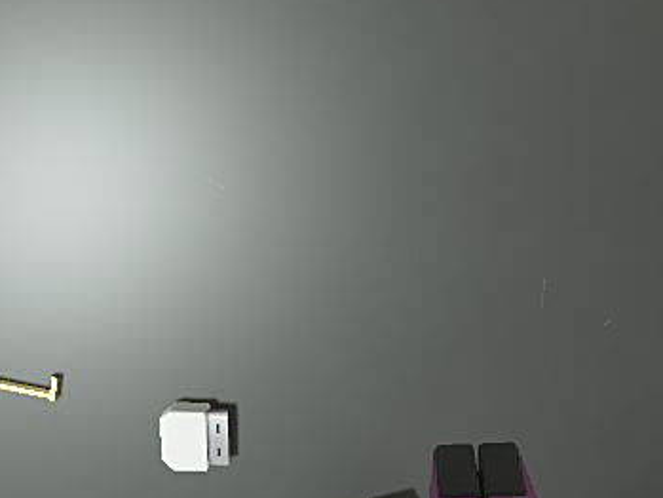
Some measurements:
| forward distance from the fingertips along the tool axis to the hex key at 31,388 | 26cm. |
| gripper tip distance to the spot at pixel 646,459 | 35cm. |
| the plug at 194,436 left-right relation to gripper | Left. |
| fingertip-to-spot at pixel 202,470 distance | 33cm. |
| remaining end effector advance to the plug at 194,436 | 25cm. |
